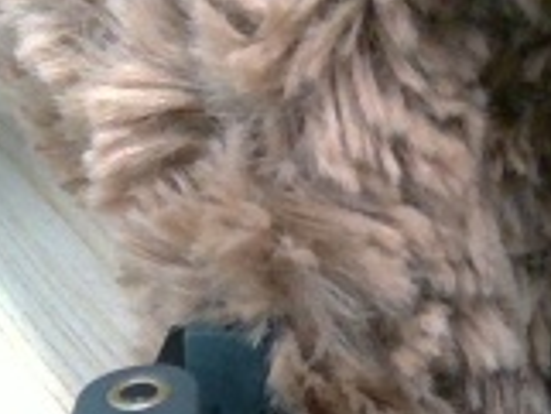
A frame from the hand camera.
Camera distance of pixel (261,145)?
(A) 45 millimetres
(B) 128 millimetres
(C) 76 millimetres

C

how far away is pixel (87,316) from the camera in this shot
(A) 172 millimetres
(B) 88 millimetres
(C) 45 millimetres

A

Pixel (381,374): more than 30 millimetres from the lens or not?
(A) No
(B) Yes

B

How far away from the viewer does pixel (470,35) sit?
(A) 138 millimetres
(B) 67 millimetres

B

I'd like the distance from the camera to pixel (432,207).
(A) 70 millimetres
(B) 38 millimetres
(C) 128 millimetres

A

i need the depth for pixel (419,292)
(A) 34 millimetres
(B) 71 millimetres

B

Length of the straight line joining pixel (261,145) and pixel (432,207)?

18 millimetres

